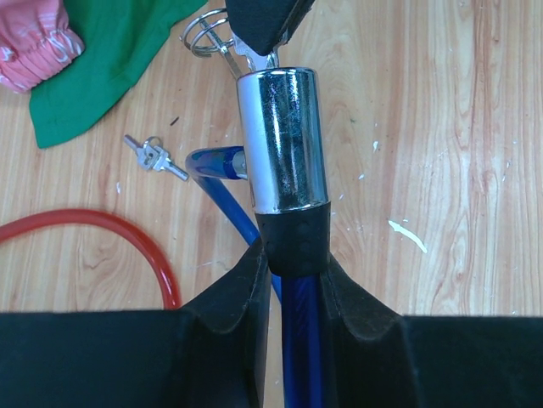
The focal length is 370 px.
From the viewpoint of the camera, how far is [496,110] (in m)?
0.252

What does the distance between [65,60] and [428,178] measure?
1.072ft

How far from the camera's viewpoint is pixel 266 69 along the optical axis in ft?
0.337

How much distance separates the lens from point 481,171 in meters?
0.250

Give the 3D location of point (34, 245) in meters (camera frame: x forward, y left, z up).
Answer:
(0.340, 0.210, -0.037)

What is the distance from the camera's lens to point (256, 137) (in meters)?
0.107

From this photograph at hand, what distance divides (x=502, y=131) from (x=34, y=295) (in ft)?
1.325

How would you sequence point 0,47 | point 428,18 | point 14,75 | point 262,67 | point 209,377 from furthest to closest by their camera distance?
1. point 14,75
2. point 0,47
3. point 428,18
4. point 262,67
5. point 209,377

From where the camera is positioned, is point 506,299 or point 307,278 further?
point 506,299

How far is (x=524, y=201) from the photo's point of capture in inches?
9.45

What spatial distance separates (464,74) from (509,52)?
3.5 centimetres

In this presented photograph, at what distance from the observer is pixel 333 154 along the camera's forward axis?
0.280m

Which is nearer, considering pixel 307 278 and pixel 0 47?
pixel 307 278

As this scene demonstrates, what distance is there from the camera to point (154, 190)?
315 mm

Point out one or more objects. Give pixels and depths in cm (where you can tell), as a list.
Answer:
- black collar (294, 238): 10.8 cm
- key (254, 59): 10.6 cm
- silver cylinder (282, 140): 10.4 cm
- table (460, 127): 25.8 cm
- red cable (85, 217)

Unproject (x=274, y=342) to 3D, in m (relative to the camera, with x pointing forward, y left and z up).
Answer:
(0.274, -0.003, -0.103)

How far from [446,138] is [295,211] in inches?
7.93

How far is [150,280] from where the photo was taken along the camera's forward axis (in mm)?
306
